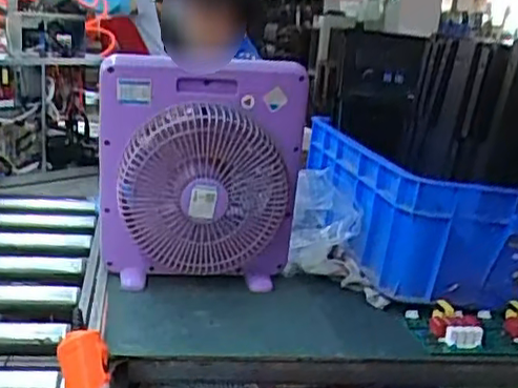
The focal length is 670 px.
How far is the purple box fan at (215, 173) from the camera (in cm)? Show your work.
Edge pixels: (251, 60), (253, 292)
Physical size ≈ 36.8 cm
Apparent size = √((253 - 251)² + (292 - 60)²) = 232 px
Depth = focal length × physical size / apparent size = 670 × 36.8 / 232 = 106.3 cm
